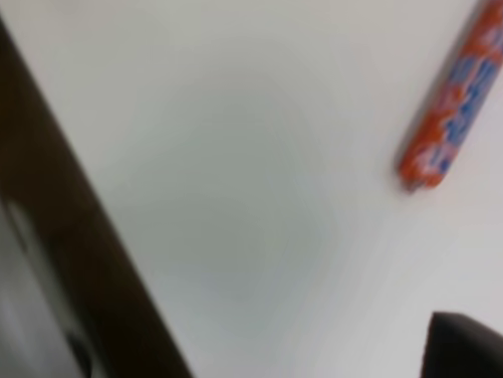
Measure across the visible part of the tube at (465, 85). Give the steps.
Physical span ≈ 2.4 cm
Opposite edges: (448, 76), (485, 96)
Span in the image = sqrt((485 - 448)^2 + (96 - 76)^2) = 42 px
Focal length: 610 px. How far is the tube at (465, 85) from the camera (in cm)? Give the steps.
Depth = focal length * physical span / span in the image = 610 * 2.4 / 42 = 34.9 cm
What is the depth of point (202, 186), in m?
0.369
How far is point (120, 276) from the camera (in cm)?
37.7
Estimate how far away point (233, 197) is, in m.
0.366
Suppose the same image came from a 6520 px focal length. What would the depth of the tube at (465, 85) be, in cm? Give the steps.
Depth = focal length * physical span / span in the image = 6520 * 2.4 / 42 = 372.6 cm
